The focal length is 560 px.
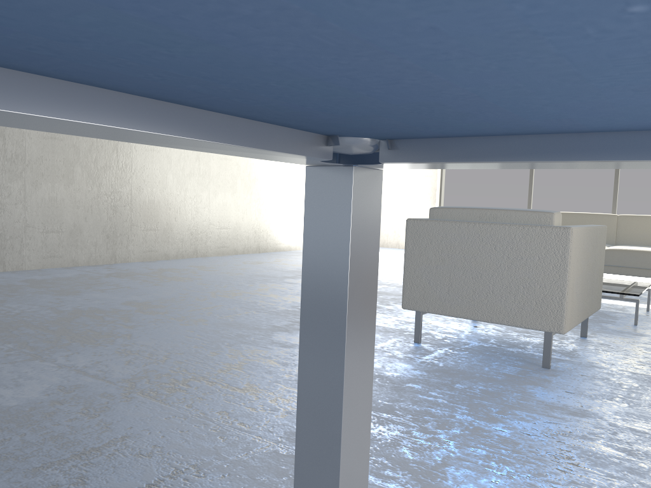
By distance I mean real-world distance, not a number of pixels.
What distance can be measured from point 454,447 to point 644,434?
2.04 feet

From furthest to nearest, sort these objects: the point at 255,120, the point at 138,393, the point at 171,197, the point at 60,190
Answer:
1. the point at 171,197
2. the point at 60,190
3. the point at 138,393
4. the point at 255,120

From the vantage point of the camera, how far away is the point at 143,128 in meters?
0.59

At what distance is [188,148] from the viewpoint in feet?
2.50

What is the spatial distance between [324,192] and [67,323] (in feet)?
7.44

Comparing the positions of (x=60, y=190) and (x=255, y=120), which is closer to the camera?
(x=255, y=120)

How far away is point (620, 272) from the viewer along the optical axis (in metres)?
4.68

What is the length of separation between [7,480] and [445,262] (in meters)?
1.87

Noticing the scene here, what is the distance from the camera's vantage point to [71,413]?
5.47ft

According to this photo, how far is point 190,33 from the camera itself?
1.15 ft

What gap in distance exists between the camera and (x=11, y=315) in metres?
2.93

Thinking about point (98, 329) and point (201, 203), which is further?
point (201, 203)

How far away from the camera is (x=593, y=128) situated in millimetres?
672

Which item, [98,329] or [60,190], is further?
[60,190]

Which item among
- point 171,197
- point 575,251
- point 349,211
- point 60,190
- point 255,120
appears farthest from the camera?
point 171,197

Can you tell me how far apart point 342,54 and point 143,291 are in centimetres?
369

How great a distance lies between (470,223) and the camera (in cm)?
250

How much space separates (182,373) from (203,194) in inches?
167

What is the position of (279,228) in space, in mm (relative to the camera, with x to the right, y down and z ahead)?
(-589, -199, 7200)

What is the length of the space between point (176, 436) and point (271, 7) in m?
1.44

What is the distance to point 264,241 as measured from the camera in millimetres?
6991

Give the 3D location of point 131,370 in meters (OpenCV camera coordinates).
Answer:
(-0.72, 0.47, 2.10)

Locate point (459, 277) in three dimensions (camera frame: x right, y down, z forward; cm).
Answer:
(60, 15, 254)
